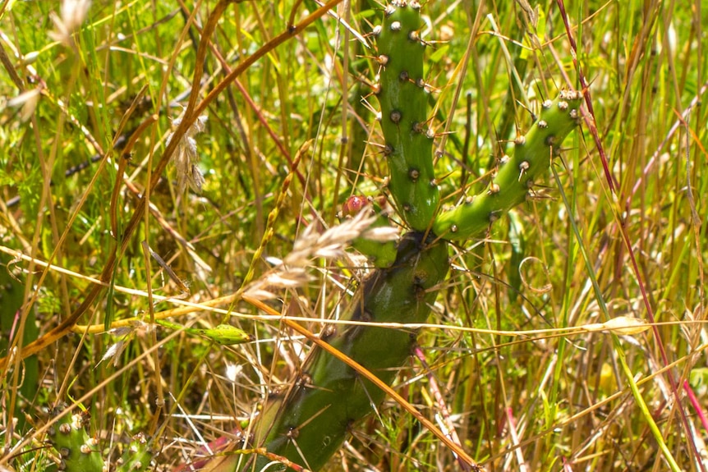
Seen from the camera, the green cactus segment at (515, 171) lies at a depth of 50 cm.
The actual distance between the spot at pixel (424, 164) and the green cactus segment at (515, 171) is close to 4 cm.
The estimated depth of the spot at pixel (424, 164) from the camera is 51 cm.
